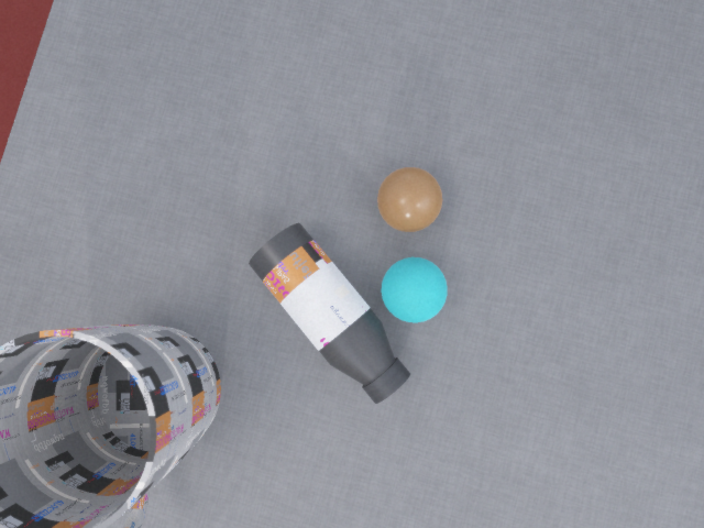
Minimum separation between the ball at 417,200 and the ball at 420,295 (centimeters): 1.7 cm
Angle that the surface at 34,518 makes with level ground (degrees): 90 deg
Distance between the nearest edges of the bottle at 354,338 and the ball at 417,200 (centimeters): 4.4 cm
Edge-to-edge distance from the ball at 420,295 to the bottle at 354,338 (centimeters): 0.8 cm
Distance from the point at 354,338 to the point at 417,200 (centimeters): 9.3 cm
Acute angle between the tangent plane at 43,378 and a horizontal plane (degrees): 88 deg
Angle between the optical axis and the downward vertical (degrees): 4 deg
